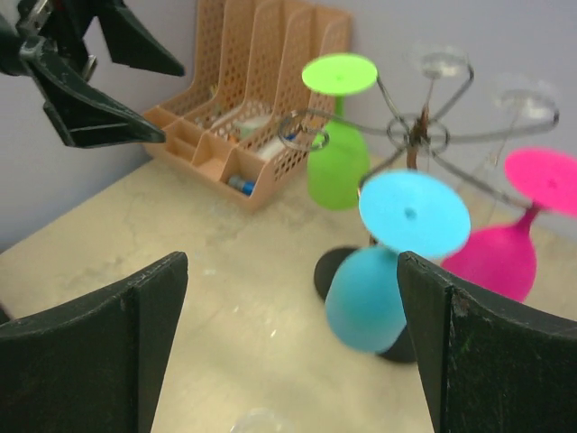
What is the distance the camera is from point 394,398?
1.547ft

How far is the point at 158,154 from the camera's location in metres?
0.785

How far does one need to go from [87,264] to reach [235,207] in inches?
11.06

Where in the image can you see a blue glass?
(370, 298)

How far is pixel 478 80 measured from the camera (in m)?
0.599

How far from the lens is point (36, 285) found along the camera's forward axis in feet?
1.924

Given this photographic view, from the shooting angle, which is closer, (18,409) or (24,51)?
(18,409)

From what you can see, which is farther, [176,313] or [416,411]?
[416,411]

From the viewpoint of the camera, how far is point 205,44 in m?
0.811

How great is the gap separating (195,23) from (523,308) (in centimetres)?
87.8

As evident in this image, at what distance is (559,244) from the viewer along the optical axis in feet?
2.114

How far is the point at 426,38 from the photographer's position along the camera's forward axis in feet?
2.002

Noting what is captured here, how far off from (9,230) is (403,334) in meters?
0.724

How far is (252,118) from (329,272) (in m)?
0.416

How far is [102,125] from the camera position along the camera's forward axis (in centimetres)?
31.0

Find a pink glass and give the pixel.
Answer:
(500, 262)

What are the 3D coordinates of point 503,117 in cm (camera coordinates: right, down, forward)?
(36.3, -18.0, 60.8)

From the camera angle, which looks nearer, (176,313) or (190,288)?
(176,313)

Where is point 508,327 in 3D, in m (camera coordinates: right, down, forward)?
(0.044, 0.022, 0.073)
